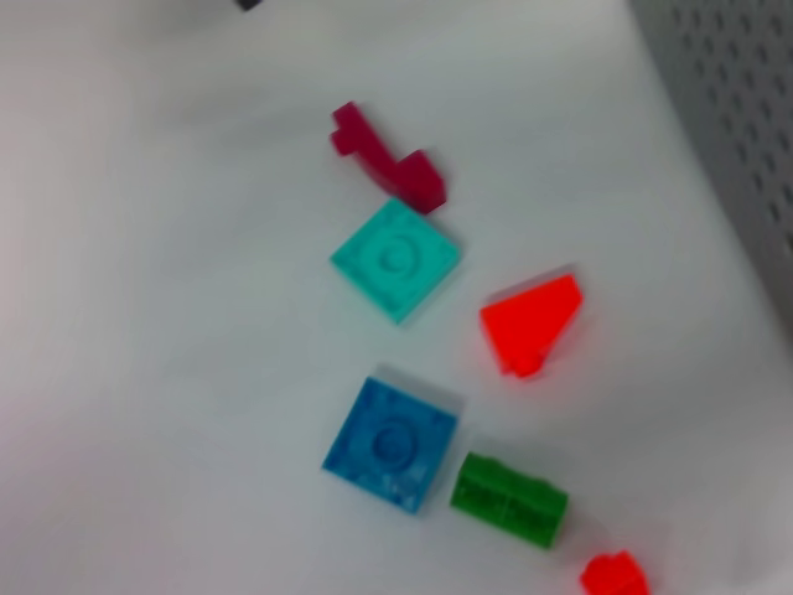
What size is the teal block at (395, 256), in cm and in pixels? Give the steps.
Real size ≈ 3.2 cm
Opposite edges: (363, 226), (432, 291)
Apparent size = sqrt((432 - 363)^2 + (291 - 226)^2) = 95 px
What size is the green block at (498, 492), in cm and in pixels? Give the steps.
Real size ≈ 3.1 cm
Opposite edges: (459, 475), (561, 521)
Apparent size = sqrt((561 - 459)^2 + (521 - 475)^2) = 112 px
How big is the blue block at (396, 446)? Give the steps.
Real size ≈ 3.1 cm
Opposite edges: (346, 421), (438, 467)
Apparent size = sqrt((438 - 346)^2 + (467 - 421)^2) = 103 px
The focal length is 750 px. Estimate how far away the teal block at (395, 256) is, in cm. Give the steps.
Depth = focal length * real size / apparent size = 750 * 3.2 / 95 = 25.3 cm
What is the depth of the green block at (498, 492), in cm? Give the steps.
Depth = focal length * real size / apparent size = 750 * 3.1 / 112 = 20.8 cm
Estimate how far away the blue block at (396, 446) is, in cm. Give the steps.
Depth = focal length * real size / apparent size = 750 * 3.1 / 103 = 22.6 cm
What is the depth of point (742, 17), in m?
0.20
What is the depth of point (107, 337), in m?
0.26
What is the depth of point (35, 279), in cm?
27.2
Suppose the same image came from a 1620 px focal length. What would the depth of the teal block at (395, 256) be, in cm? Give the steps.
Depth = focal length * real size / apparent size = 1620 * 3.2 / 95 = 54.6 cm
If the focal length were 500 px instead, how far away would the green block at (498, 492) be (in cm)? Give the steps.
Depth = focal length * real size / apparent size = 500 * 3.1 / 112 = 13.8 cm
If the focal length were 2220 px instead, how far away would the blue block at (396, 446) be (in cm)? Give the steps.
Depth = focal length * real size / apparent size = 2220 * 3.1 / 103 = 66.8 cm
